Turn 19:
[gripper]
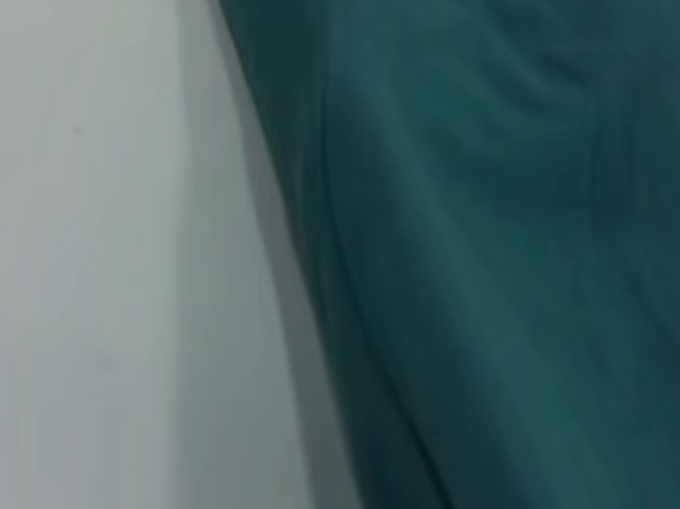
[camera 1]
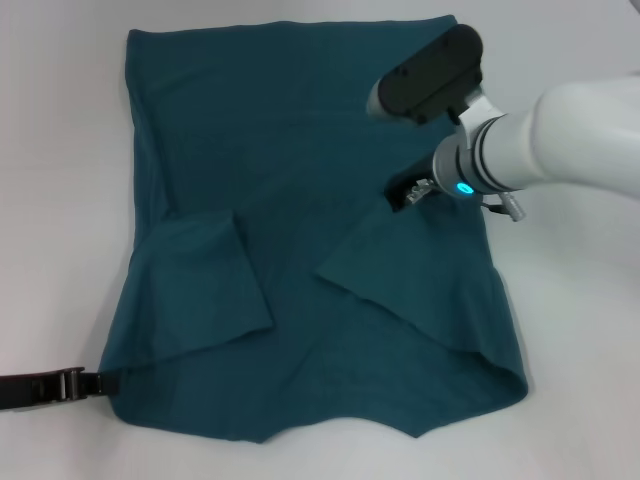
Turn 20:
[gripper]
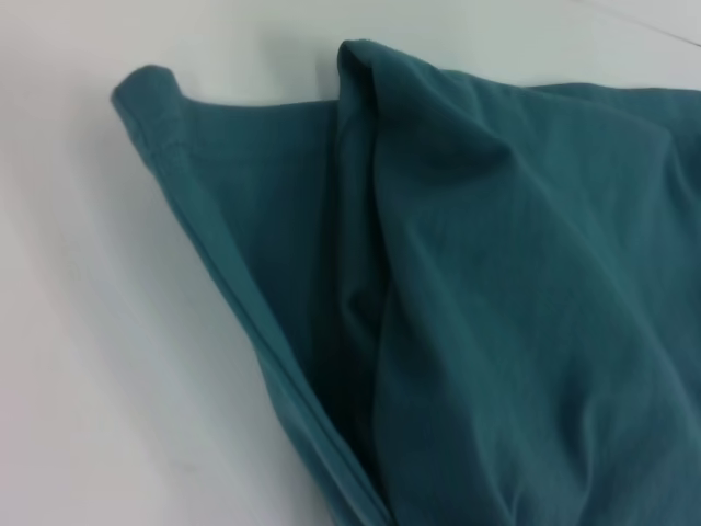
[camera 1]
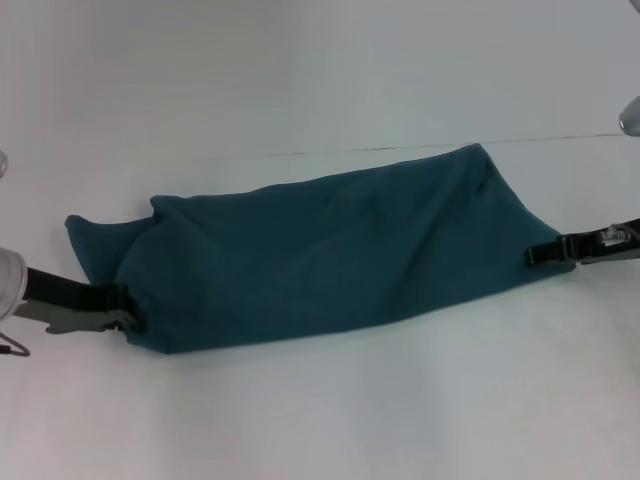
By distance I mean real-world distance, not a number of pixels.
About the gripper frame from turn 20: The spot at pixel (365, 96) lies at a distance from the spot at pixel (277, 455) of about one hundred thirty-three millimetres.
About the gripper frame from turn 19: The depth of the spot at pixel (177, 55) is two hundred sixty millimetres.
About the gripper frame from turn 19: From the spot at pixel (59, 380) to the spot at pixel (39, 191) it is thirty-seven millimetres.
